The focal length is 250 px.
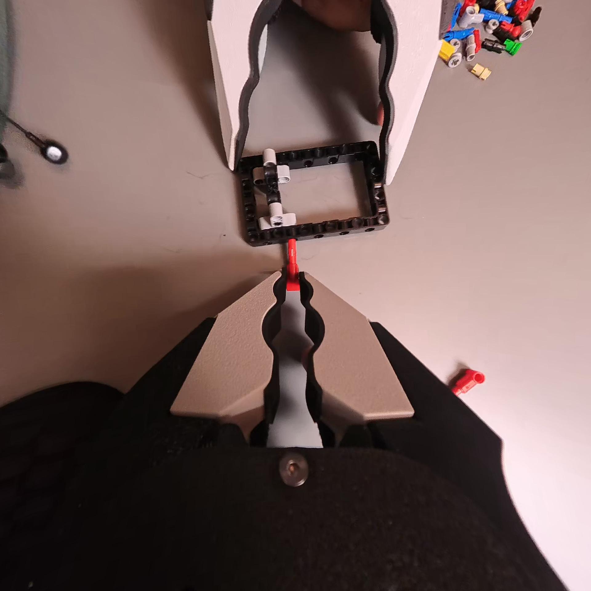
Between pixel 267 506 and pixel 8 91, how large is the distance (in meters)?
0.28

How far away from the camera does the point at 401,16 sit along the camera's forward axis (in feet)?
0.36

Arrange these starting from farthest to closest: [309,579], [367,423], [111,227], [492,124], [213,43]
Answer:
[492,124] > [111,227] > [213,43] > [367,423] > [309,579]

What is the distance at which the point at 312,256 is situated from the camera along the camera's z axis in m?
0.16

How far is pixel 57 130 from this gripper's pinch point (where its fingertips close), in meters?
0.18

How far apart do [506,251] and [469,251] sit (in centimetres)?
2.6

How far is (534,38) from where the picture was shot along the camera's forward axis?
0.19 m

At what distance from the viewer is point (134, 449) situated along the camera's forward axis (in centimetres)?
5.6

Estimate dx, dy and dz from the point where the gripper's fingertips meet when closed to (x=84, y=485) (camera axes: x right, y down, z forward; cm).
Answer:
(-4.3, 5.3, -10.2)

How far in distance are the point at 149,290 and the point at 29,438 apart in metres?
0.09

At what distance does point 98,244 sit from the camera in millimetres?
154

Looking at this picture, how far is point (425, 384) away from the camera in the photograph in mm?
71

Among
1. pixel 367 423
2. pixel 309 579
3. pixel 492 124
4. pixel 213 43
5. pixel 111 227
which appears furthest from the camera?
pixel 492 124

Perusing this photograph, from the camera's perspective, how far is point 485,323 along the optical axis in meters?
0.16

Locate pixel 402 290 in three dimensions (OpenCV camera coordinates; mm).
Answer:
(69, -3, 161)

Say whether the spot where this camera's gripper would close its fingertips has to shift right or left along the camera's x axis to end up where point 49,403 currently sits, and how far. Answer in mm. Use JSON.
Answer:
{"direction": "left", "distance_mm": 128}

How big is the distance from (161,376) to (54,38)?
25.0 centimetres

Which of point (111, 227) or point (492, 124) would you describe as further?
point (492, 124)

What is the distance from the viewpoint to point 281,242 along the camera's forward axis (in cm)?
15.6

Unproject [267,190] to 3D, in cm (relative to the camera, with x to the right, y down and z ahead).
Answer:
(-1.7, -6.3, 14.9)

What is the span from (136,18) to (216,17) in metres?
0.11

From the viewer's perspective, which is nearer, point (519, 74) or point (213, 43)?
point (213, 43)

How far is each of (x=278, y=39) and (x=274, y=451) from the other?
0.25 metres

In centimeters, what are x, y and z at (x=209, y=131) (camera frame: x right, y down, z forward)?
(-5.8, -11.0, 16.6)

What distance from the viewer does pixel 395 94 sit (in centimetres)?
12.5

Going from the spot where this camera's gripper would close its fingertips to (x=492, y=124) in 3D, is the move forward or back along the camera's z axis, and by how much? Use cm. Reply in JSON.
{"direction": "forward", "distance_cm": 2.4}

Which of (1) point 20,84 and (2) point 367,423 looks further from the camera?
(1) point 20,84
